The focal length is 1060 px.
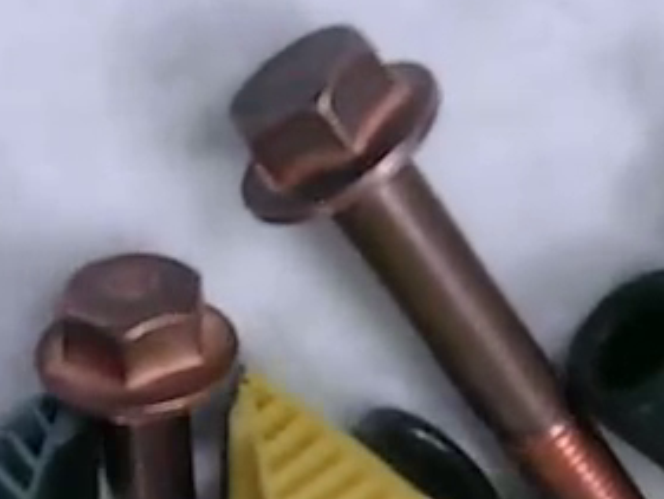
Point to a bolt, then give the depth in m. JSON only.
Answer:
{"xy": [138, 348], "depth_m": 0.101}

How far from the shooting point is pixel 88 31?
102 millimetres

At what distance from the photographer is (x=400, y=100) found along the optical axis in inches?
3.83

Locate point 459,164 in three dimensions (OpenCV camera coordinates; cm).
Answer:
(1.3, -0.9, 11.4)

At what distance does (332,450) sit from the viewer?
0.364ft

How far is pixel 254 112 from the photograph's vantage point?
0.101 metres

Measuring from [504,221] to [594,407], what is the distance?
0.072ft

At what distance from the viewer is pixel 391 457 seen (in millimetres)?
125

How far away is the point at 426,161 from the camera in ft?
0.371

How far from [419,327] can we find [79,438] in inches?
1.49

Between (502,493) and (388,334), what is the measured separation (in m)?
0.026

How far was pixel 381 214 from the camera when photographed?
0.337ft

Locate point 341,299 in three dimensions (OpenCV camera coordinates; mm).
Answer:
(1, 6, 120)

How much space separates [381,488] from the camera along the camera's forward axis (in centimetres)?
10.7
